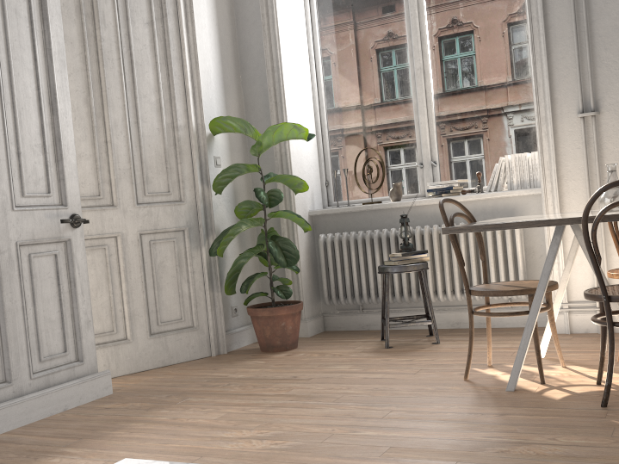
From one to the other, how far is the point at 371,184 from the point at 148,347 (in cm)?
214

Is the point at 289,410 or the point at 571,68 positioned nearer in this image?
the point at 289,410

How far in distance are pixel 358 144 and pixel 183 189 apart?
1534mm

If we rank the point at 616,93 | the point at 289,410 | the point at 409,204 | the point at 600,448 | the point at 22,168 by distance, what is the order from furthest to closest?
the point at 409,204
the point at 616,93
the point at 22,168
the point at 289,410
the point at 600,448

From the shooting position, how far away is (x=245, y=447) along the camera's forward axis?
9.89ft

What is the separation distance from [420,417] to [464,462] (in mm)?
624

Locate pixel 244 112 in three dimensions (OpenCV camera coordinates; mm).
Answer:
(-499, -912, 5834)

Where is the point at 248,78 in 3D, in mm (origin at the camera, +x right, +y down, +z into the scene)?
(-463, -1161, 5805)

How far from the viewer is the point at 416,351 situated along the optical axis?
185 inches

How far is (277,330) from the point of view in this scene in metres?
5.12

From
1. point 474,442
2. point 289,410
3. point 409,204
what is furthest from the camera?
point 409,204

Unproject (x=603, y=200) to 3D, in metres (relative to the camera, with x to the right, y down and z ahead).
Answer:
(1.36, -0.15, 3.51)

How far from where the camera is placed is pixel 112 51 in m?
4.88

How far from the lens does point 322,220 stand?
5.89 m

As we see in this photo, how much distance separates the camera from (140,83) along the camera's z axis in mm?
5016

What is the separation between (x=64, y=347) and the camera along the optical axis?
13.4 feet

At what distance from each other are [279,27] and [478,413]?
3.50m

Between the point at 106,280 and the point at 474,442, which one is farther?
the point at 106,280

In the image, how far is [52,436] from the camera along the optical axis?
3.48 metres

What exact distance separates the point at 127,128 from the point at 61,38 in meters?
0.82

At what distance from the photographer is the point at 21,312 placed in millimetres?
3834

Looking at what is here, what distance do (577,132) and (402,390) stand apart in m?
2.12

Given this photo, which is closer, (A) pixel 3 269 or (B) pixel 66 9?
(A) pixel 3 269
